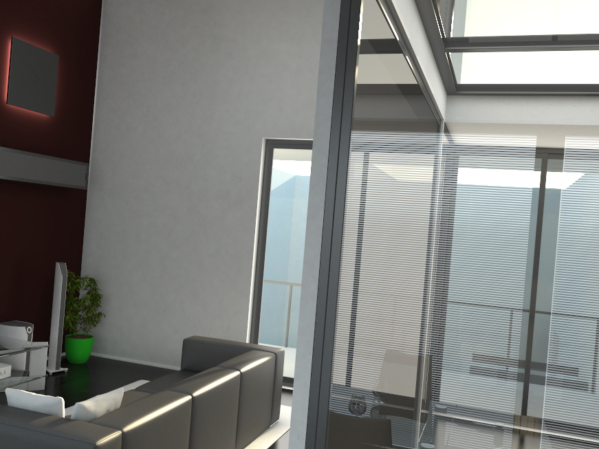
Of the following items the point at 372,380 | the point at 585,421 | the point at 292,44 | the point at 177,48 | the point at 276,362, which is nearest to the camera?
the point at 585,421

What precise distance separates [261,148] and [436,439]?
5329mm

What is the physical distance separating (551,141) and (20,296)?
619cm

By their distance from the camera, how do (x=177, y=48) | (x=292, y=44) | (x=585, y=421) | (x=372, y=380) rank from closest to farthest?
(x=585, y=421) → (x=372, y=380) → (x=292, y=44) → (x=177, y=48)

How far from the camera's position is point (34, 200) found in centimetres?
657

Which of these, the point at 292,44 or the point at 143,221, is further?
the point at 143,221

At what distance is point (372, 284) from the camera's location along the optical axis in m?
1.72

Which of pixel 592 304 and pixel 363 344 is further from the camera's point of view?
pixel 363 344

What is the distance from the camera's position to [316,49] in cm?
657

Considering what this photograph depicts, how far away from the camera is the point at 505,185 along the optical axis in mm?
1622

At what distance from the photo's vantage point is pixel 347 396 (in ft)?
5.70

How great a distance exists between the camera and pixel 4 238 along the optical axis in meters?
6.21

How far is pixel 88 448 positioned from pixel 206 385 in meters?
1.21

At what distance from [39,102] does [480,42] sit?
5879 mm

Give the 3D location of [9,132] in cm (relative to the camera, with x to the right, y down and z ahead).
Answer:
(-296, -94, 617)

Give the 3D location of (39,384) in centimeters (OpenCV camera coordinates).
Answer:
(-248, 153, 576)

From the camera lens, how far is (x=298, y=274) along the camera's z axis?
6665 mm

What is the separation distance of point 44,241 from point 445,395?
6069mm

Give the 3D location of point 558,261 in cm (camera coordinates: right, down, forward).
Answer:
(66, 10, 158)

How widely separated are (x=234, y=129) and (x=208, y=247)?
1.36 metres

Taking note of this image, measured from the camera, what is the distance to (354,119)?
5.75ft

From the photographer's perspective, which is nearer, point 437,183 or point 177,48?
point 437,183

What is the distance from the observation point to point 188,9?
278 inches
